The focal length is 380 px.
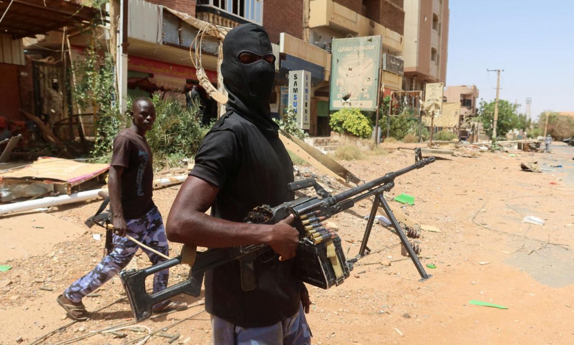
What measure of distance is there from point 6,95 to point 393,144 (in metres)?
16.9

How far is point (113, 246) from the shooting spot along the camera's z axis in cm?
330

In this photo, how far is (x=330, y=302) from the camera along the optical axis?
386 centimetres

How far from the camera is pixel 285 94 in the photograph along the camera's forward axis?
18000 mm

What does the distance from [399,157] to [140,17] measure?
10448mm

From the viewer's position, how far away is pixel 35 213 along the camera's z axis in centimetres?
565

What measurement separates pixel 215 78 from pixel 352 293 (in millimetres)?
11767

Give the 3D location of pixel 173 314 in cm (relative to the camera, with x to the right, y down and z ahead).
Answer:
(-106, 131, 350)

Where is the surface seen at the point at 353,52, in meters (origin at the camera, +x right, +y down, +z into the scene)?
(3.27, -5.87, 18.52)

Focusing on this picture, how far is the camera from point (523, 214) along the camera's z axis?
7797mm

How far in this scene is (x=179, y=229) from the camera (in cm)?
129

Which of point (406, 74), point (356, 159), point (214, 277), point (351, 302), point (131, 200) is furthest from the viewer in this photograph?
point (406, 74)

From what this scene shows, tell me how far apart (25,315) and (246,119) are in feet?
10.7

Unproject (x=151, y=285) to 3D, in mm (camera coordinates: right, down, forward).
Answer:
(-1494, 1237, 4160)

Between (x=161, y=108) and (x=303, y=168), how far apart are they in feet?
11.6

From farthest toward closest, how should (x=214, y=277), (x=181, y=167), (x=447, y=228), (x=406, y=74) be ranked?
(x=406, y=74), (x=181, y=167), (x=447, y=228), (x=214, y=277)

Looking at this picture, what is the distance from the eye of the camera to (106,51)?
9305 millimetres

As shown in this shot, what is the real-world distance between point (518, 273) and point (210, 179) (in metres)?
4.80

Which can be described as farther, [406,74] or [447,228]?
[406,74]

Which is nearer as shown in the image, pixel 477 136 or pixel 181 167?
pixel 181 167

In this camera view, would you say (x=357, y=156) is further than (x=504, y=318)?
Yes

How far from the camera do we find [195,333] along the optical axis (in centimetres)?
318

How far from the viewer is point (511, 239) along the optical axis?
241 inches
